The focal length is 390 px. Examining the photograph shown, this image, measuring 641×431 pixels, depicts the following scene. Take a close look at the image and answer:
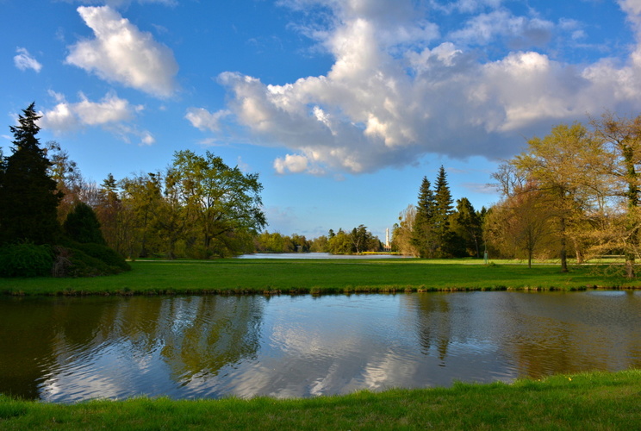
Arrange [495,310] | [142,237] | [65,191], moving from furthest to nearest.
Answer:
1. [142,237]
2. [65,191]
3. [495,310]

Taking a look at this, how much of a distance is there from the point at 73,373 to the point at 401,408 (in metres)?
7.16

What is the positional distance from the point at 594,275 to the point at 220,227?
38268 millimetres

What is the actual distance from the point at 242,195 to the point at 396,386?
143ft

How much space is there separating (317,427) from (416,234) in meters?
67.8

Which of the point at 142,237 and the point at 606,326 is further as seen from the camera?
the point at 142,237

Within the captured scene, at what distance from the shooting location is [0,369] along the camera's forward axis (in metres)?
8.45

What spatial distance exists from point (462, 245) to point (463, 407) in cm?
6704

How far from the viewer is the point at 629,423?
14.6 ft

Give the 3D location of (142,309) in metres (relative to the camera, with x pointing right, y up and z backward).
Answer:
(-7.27, -3.82, -15.76)

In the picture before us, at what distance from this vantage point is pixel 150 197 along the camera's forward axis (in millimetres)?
47125

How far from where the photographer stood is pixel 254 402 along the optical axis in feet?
19.0

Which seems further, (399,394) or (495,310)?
(495,310)

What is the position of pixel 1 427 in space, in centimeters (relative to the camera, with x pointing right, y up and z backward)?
(-378, -252, -457)

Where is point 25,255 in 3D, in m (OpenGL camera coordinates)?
(-16.78, -2.28, -21.94)

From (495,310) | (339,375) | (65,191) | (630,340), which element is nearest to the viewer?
(339,375)

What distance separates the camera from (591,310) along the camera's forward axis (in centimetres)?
1570

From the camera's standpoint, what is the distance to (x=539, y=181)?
28734 millimetres

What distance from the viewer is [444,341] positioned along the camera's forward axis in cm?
1112

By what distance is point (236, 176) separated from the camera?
49812mm

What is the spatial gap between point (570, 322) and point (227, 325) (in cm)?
1182

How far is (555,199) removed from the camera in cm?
2783

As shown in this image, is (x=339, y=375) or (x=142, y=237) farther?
(x=142, y=237)
